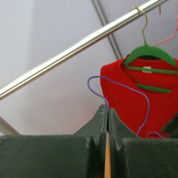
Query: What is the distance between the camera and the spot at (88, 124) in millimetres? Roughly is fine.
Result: 100 mm
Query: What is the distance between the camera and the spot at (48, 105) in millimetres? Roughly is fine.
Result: 569 mm
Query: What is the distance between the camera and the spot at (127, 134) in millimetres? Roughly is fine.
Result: 81 mm
